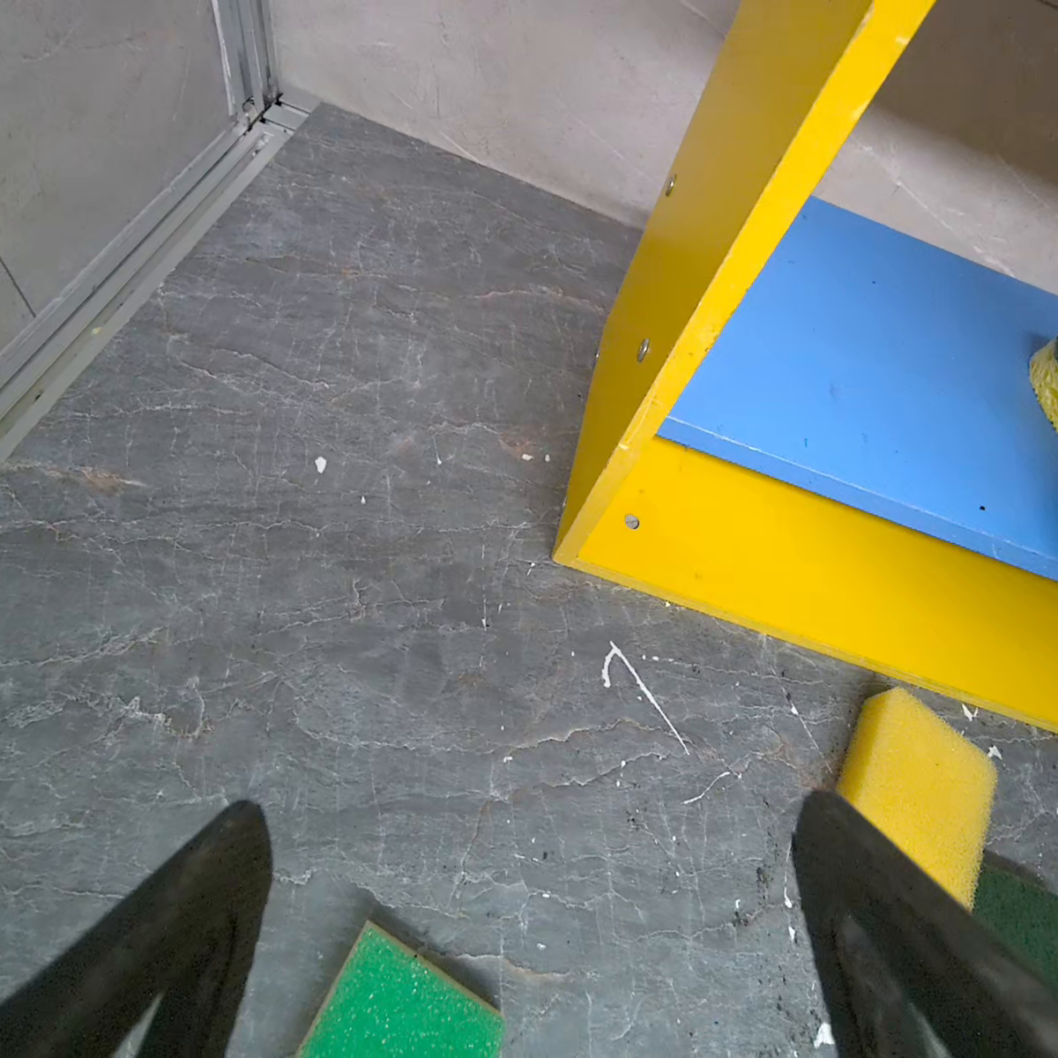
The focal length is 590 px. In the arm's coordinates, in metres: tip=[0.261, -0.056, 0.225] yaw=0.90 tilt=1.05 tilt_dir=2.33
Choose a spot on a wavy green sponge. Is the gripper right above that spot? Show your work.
Wavy green sponge: at (398, 1011)
Where the gripper would land: (420, 887)
Error right in the picture: about -0.007 m
Error up in the picture: about -0.040 m
Picture right, in the arm's axes = (cos(yaw), sin(yaw)) = (cos(0.90), sin(0.90)) = (0.622, 0.783)
Picture up, in the arm's axes = (-sin(yaw), cos(yaw)) = (-0.783, 0.622)
Move = error right * picture right + error up * picture up = -0.007 * (0.622, 0.783) + (-0.040) * (-0.783, 0.622) = (0.027, -0.030) m
Goal = tip + move = (0.261, -0.056) + (0.027, -0.030) = (0.288, -0.086) m
Distance to move = sqrt(0.027^2 + (-0.030)^2) = 0.040 m
Lined up (within 0.02 m)? 0.040 >= 0.02, so no
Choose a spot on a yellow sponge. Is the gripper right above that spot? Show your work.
Yellow sponge: at (915, 777)
Where the gripper would land: (420, 887)
Error right in the picture: about 0.262 m
Error up in the picture: about 0.046 m
Picture right, in the arm's axes = (cos(yaw), sin(yaw)) = (cos(0.90), sin(0.90)) = (0.622, 0.783)
Picture up, in the arm's axes = (-sin(yaw), cos(yaw)) = (-0.783, 0.622)
Move = error right * picture right + error up * picture up = 0.262 * (0.622, 0.783) + 0.046 * (-0.783, 0.622) = (0.127, 0.234) m
Goal = tip + move = (0.261, -0.056) + (0.127, 0.234) = (0.388, 0.178) m
Distance to move = sqrt(0.127^2 + 0.234^2) = 0.266 m
Lined up (within 0.02 m)? 0.266 >= 0.02, so no
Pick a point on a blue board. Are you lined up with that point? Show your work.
Blue board: at (862, 391)
Where the gripper would land: (420, 887)
Error right in the picture: about 0.178 m
Error up in the picture: about 0.184 m
Picture right, in the arm's axes = (cos(yaw), sin(yaw)) = (cos(0.90), sin(0.90)) = (0.622, 0.783)
Picture up, in the arm's axes = (-sin(yaw), cos(yaw)) = (-0.783, 0.622)
Move = error right * picture right + error up * picture up = 0.178 * (0.622, 0.783) + 0.184 * (-0.783, 0.622) = (-0.033, 0.254) m
Goal = tip + move = (0.261, -0.056) + (-0.033, 0.254) = (0.228, 0.198) m
Distance to move = sqrt((-0.033)^2 + 0.254^2) = 0.256 m
Lined up (within 0.02 m)? 0.256 >= 0.02, so no
